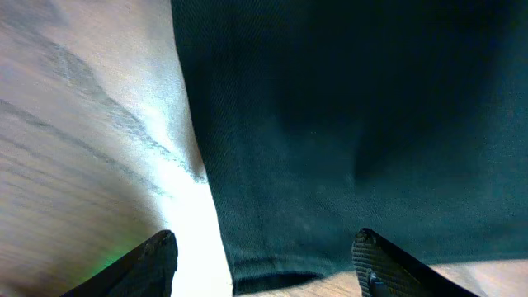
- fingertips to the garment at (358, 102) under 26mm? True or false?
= false
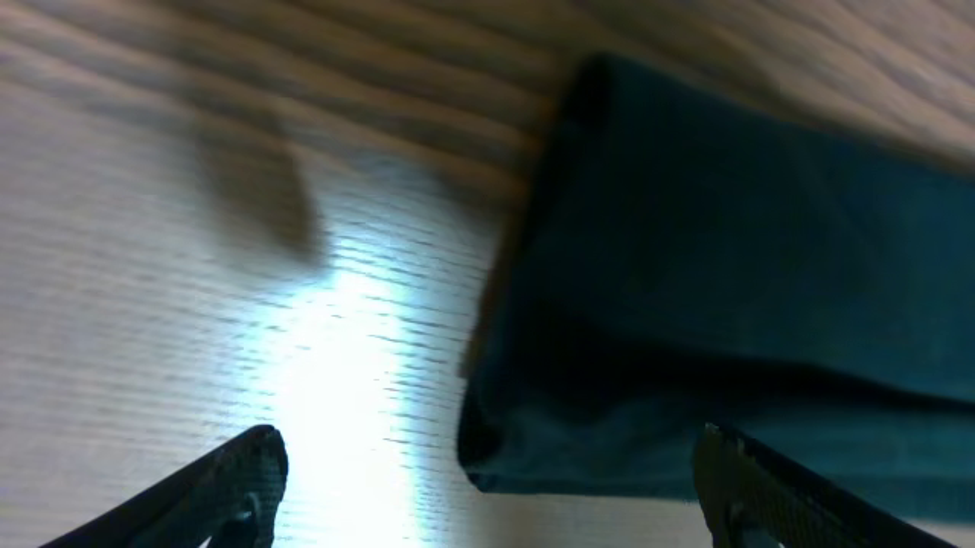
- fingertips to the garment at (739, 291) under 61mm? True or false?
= false
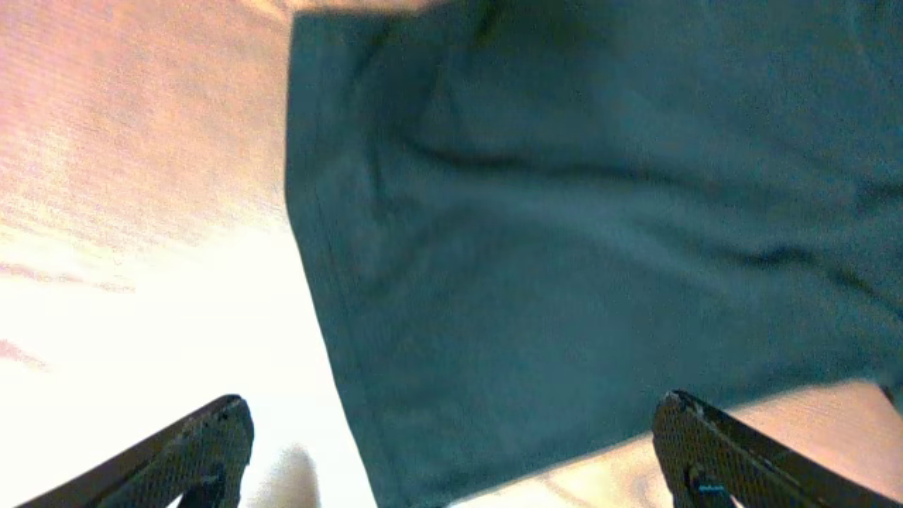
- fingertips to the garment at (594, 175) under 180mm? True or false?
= false
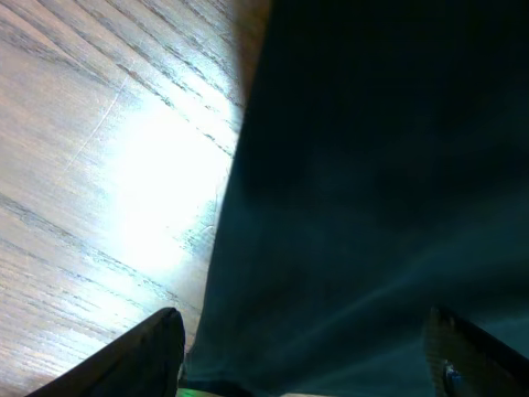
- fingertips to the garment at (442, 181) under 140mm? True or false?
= true
